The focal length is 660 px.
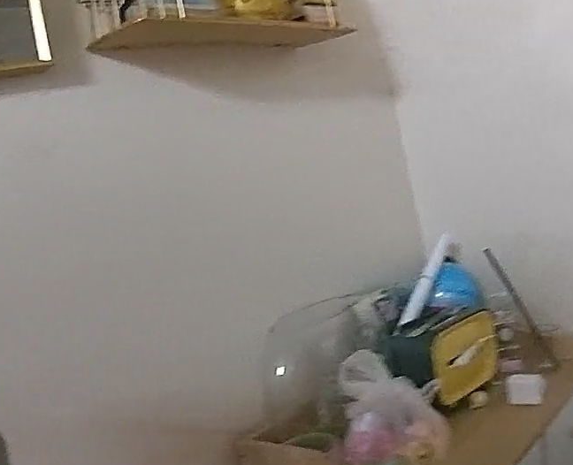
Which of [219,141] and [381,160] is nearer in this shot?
[219,141]

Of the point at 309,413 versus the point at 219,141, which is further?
the point at 219,141

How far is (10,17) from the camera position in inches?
28.94

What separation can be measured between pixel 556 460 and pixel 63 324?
2.557 feet

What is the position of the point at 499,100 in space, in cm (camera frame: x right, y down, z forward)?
(40.0, -26.6, 120.0)

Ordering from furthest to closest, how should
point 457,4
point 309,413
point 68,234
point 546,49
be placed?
1. point 457,4
2. point 546,49
3. point 309,413
4. point 68,234

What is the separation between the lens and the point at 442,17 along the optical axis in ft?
4.05

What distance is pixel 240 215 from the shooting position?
3.286ft

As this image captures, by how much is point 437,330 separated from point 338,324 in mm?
189

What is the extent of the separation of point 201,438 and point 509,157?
77.2cm

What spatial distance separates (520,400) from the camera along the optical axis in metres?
1.00

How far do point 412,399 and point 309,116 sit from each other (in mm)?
526

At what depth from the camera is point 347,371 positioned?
2.622 ft

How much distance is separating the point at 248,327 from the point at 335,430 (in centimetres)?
21.9

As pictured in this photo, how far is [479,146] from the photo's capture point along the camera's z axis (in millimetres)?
1248

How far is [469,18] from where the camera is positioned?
1.20 meters

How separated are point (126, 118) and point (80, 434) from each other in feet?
1.38

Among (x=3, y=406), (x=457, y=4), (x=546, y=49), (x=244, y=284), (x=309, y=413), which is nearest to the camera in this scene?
(x=3, y=406)

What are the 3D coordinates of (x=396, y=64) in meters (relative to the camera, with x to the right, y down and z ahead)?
(0.224, -0.353, 1.324)

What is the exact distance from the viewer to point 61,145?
797 millimetres

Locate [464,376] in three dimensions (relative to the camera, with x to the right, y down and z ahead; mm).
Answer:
(292, 226, 1030)

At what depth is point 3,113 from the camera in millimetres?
742

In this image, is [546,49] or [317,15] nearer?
[317,15]
